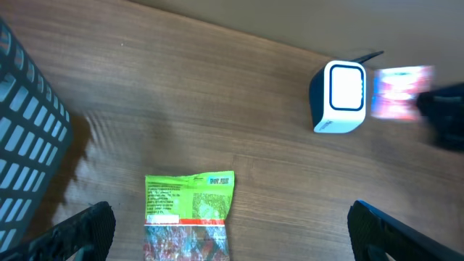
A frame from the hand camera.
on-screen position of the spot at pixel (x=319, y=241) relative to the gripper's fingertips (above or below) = below
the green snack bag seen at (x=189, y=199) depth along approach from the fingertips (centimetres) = 20.8
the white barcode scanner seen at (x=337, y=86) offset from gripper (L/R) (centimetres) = right 19.4
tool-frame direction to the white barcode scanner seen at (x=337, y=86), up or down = down
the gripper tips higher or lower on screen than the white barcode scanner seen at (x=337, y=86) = lower
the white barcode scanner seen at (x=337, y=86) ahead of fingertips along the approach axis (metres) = 0.350
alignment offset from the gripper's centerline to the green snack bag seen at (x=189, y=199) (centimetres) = left 6.4 / down 18.2
